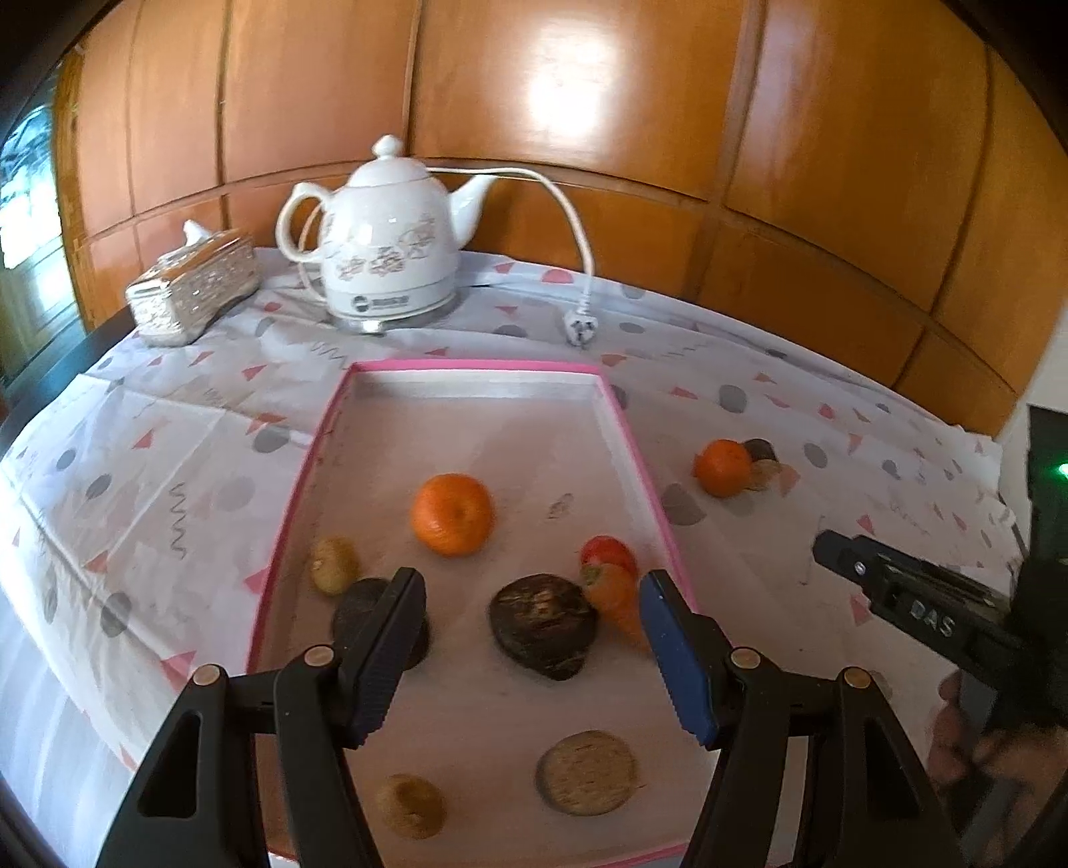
<question>camera to the white kettle at (391, 254) distance pls
Round it.</question>
<answer>Approx. 32 cm.</answer>
<question>Which one is more in the foreground, the pink-rimmed tray at (378, 467) or the small tomato at (606, 555)?</question>
<answer>The small tomato.</answer>
<question>How broad is the mandarin at (452, 515)? Round it.</question>
<answer>Approx. 4 cm.</answer>
<question>Depth comparison between the mandarin at (452, 515) and the dark round fruit at (543, 626): which is farther?</question>
<answer>The mandarin.</answer>
<question>Between the pink-rimmed tray at (378, 467) and the mandarin at (452, 515), what's the distance? Round it.</question>
<answer>Approx. 8 cm.</answer>
